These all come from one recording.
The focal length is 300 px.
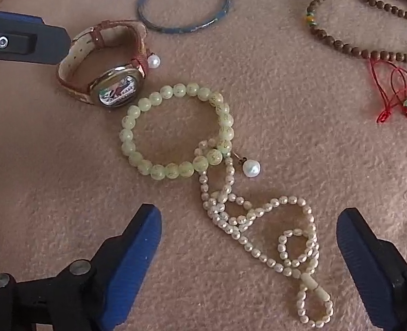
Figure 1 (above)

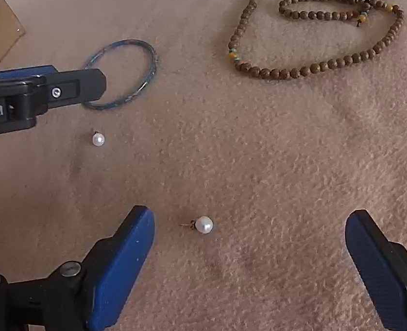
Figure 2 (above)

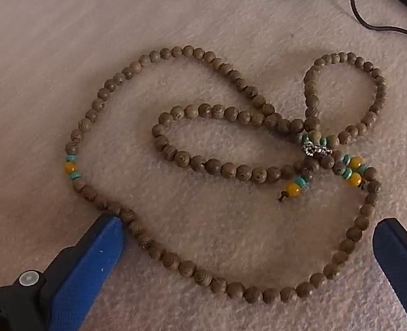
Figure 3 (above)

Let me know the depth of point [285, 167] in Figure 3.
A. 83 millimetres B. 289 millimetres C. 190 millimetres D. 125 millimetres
D.
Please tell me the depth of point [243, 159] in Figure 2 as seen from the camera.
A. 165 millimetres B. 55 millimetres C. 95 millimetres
A.
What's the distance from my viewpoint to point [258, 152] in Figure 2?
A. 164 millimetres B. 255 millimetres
A.
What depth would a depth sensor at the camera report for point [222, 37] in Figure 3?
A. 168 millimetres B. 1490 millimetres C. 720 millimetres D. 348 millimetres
A.
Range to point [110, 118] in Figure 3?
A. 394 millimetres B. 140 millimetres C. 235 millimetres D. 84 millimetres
B.
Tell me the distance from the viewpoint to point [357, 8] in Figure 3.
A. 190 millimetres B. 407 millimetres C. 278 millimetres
A.
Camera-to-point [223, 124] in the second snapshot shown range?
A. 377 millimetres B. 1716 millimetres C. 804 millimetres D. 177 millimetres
D.
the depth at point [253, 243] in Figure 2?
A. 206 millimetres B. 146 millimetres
B.
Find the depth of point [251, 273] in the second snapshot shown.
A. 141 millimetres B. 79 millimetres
A.
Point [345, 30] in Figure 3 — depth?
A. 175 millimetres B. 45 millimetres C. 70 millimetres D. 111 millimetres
A.
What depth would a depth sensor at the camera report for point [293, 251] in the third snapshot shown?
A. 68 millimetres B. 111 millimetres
B.
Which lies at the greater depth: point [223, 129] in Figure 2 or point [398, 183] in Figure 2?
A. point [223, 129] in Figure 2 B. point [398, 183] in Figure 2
A.
